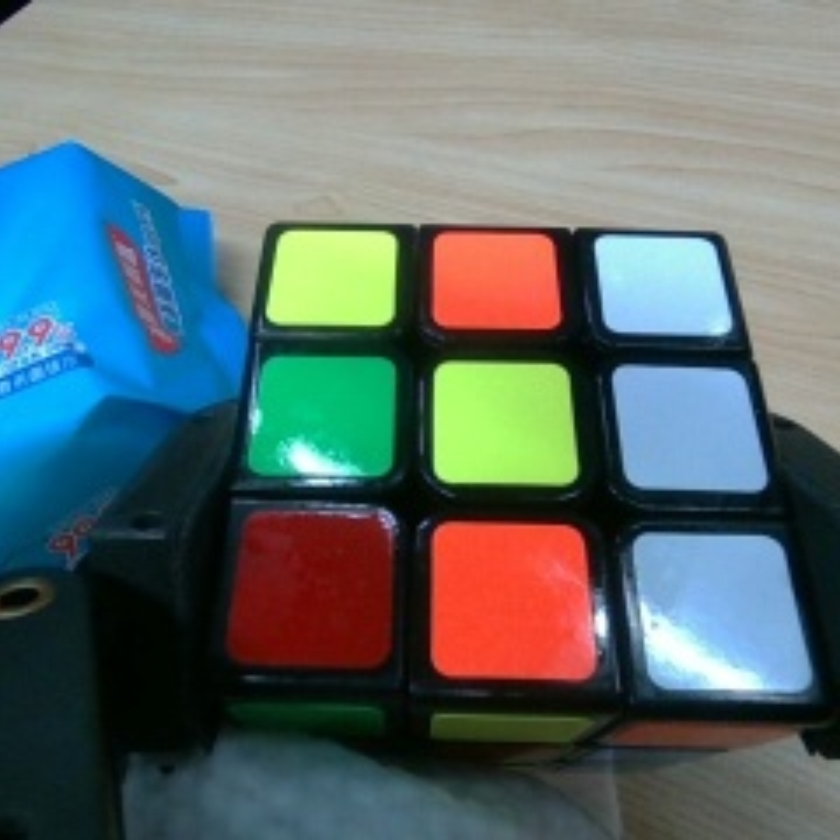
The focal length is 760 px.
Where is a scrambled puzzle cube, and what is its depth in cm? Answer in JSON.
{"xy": [505, 435], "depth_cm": 8.0}
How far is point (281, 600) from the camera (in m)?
0.07
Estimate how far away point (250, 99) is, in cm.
34.6
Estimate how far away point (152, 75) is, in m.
0.38
